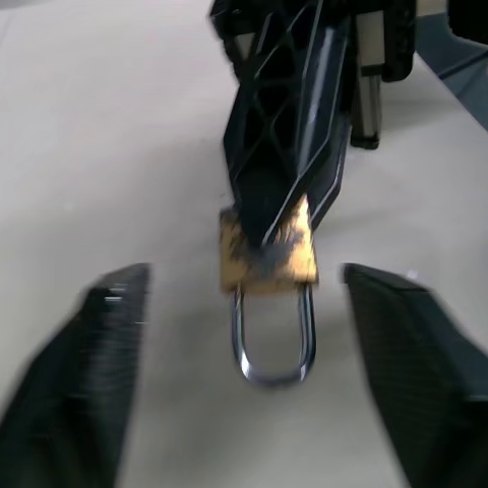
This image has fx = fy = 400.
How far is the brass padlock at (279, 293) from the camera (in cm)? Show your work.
Physical size ≈ 2.0 cm
Edge pixels: (232, 300), (311, 289)
Size in the image = √((311 - 232)² + (300 - 289)²) = 80 px
Depth = focal length · physical size / size in the image = 400 · 2.0 / 80 = 10.0 cm
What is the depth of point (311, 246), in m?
0.10
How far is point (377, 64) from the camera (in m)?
0.12
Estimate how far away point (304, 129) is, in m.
0.10
